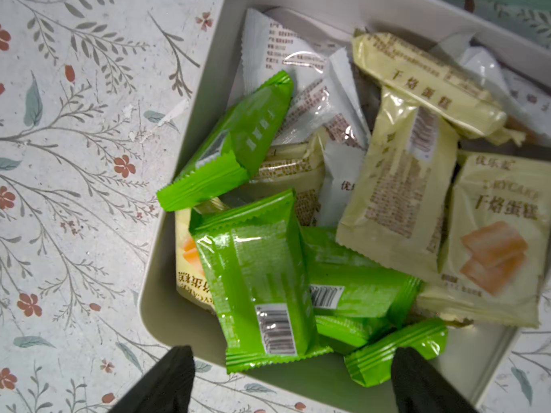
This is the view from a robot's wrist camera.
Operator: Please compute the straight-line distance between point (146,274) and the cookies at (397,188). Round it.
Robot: 12 cm
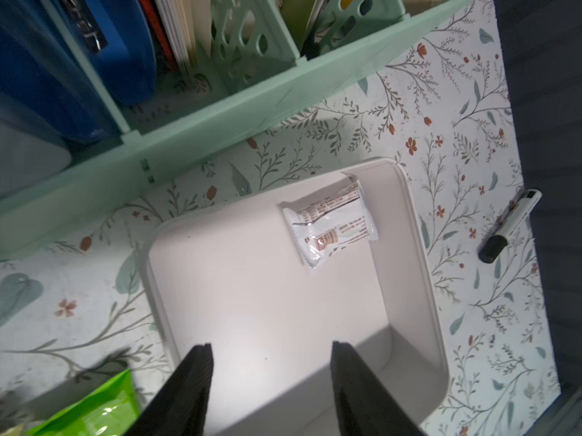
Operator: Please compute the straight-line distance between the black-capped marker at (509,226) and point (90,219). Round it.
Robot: 44 cm
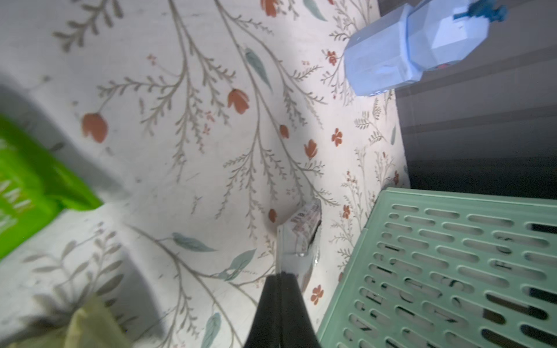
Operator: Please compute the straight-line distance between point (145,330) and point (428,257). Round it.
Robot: 22 cm
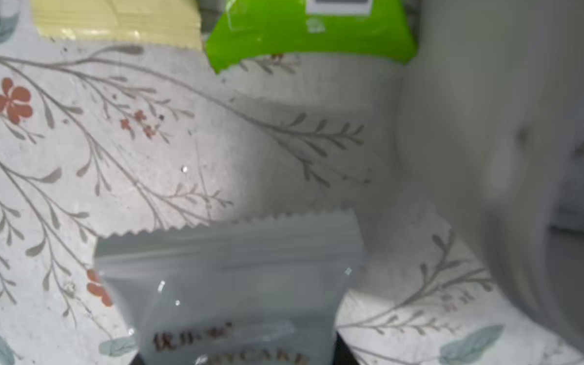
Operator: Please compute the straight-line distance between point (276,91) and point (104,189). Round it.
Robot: 7 cm
